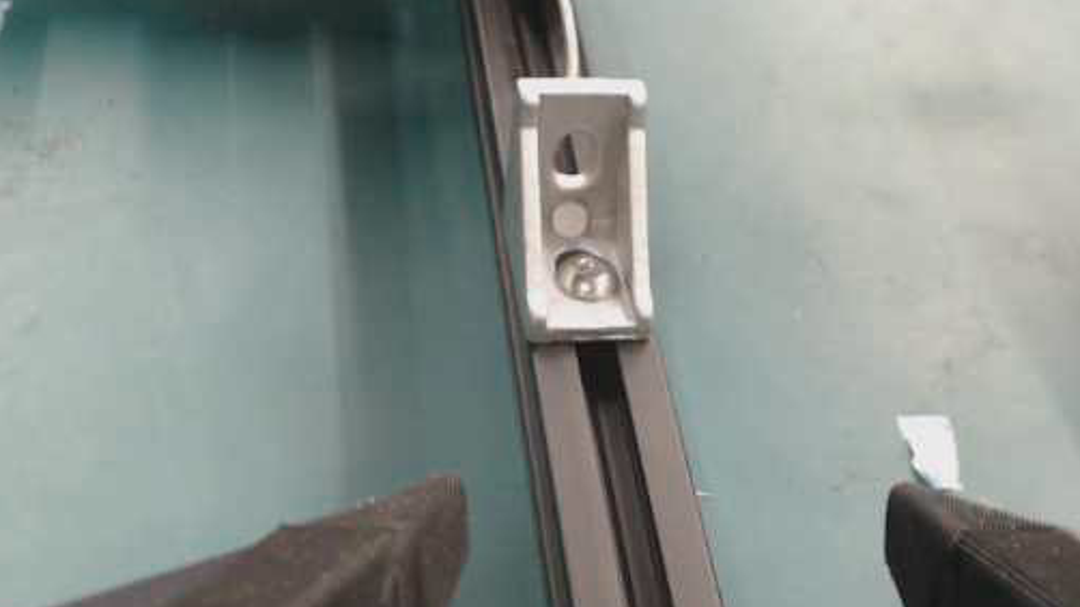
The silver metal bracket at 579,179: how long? 4cm.
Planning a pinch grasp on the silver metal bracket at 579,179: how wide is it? 2cm.
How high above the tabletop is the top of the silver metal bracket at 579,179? 6cm.
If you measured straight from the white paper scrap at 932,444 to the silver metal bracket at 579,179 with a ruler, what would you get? 9cm.
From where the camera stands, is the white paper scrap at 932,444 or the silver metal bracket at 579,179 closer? The silver metal bracket.
